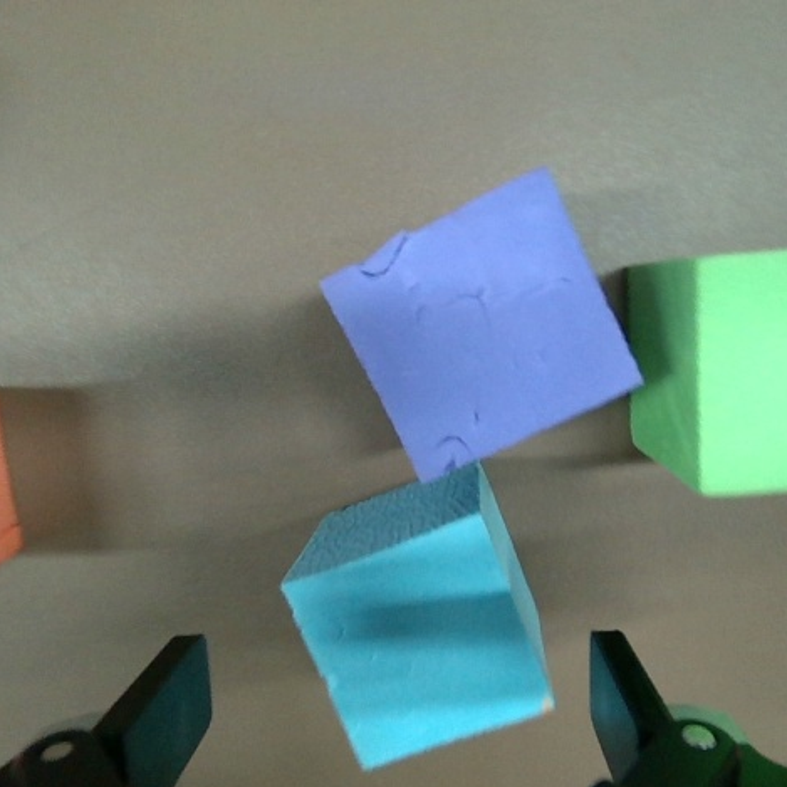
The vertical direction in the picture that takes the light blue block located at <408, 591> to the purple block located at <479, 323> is up.
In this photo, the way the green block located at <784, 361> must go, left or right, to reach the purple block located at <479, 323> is left.
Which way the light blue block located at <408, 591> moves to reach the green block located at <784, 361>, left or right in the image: right.
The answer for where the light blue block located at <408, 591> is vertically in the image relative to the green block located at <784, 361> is down.
